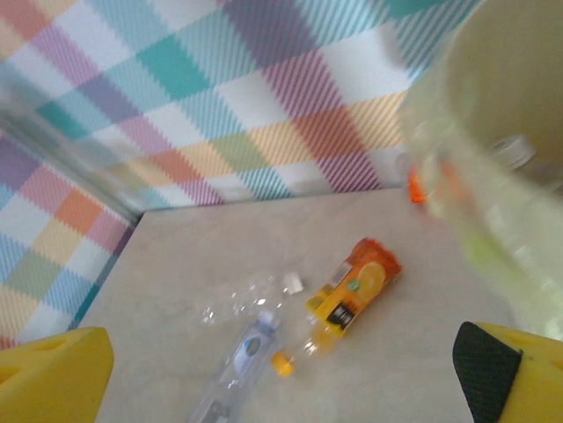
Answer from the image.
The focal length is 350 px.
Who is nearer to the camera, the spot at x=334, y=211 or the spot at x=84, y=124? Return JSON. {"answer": "spot at x=334, y=211"}
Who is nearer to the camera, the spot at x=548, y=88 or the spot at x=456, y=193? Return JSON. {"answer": "spot at x=456, y=193"}
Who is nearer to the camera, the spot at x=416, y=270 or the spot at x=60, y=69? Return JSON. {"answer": "spot at x=416, y=270"}
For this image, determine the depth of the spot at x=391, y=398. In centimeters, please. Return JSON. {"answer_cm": 38.0}
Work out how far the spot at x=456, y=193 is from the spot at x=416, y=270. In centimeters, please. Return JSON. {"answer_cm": 27.5}
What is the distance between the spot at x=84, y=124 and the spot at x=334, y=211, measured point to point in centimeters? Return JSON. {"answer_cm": 52.4}
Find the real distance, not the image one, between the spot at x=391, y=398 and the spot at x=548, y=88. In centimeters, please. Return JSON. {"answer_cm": 33.4}
